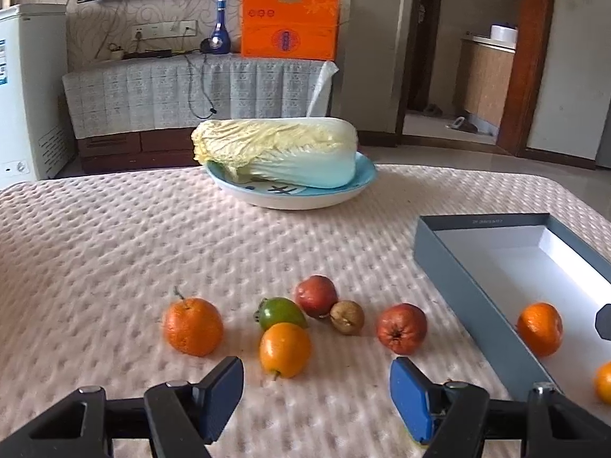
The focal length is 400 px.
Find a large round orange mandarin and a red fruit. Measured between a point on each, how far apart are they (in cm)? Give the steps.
Large round orange mandarin: pixel (538, 326), depth ~ 24.4 cm
Red fruit: pixel (402, 326), depth ~ 25.1 cm
Offset across the image ~ 9.8 cm
Depth offset = 25.1 - 24.4 = 0.7 cm
Straight-line distance = sqrt(offset across the image**2 + depth offset**2) = sqrt(9.8**2 + 0.7**2) = 9.8 cm
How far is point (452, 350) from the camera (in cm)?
26.9
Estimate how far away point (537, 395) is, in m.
0.087
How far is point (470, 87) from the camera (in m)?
3.022
